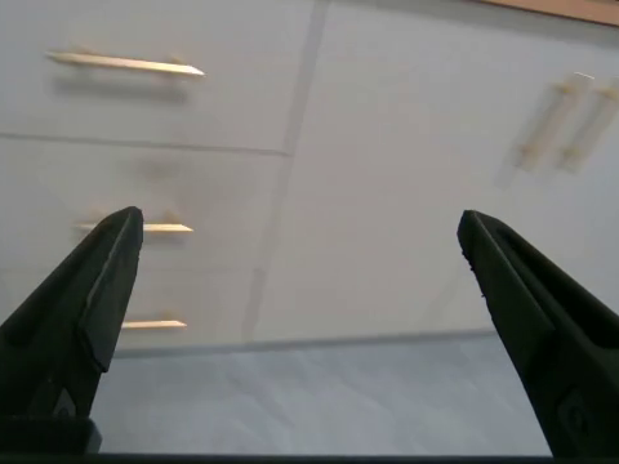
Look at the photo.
Of point <170, 116> and point <414, 340>, the lower depth value goes to point <170, 116>.
Point <381, 383> is at a depth of 98 cm.
Point <424, 188> lies at roughly 71 cm from the camera.
The distance separating point <294, 346> and point <302, 360> is roughly 4 cm.
Between point <451, 275> and point <170, 116>, the distance is 66 cm.
